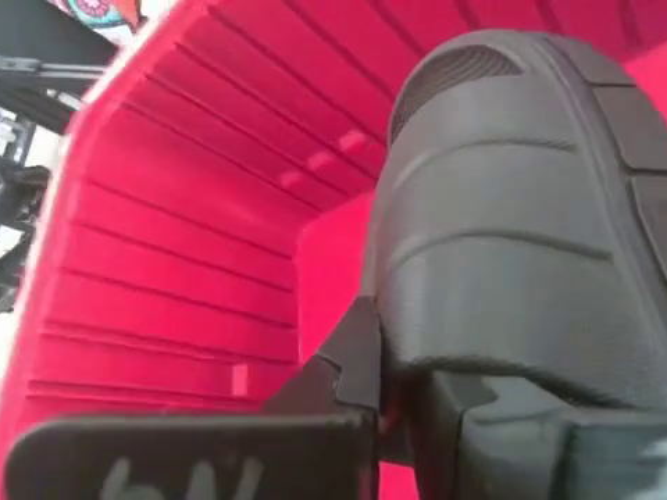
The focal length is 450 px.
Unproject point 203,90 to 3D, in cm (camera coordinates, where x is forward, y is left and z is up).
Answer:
(28.8, 8.2, 10.0)

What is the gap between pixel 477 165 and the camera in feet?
0.311

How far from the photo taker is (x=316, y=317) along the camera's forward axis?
385mm

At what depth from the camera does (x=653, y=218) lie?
0.275 ft

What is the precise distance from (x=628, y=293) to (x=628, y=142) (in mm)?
36

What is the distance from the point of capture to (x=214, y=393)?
0.315 metres

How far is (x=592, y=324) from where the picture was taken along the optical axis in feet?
0.245

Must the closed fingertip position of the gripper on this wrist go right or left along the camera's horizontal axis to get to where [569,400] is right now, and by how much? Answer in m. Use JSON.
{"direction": "right", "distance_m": 0.024}

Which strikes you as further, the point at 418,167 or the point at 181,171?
the point at 181,171

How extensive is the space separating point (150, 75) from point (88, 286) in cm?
13.4

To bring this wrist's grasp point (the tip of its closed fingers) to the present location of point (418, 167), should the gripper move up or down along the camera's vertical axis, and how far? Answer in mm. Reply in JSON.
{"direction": "up", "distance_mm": 38}

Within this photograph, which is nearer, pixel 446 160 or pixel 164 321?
pixel 446 160

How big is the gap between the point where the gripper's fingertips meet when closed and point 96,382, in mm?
221

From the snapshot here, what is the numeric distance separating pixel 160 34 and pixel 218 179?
12.0cm

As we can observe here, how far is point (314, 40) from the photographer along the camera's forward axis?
0.259 metres

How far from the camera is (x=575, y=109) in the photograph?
0.320 ft

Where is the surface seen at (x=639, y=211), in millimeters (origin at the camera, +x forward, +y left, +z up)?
(85, -59, 7)

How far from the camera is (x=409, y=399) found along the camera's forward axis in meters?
0.083

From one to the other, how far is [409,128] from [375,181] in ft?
0.861

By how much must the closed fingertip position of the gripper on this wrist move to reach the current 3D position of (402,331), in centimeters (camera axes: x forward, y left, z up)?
(-2.5, 0.1, 0.3)

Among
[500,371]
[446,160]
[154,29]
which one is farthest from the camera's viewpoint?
[154,29]

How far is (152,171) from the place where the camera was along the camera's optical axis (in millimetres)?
323

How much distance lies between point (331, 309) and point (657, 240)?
307mm

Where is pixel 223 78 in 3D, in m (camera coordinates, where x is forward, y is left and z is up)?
(0.279, 0.068, 0.105)

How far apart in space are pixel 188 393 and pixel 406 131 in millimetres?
249

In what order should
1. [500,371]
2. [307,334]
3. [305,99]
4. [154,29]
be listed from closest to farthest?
[500,371] → [154,29] → [305,99] → [307,334]

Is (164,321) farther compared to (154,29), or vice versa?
(164,321)
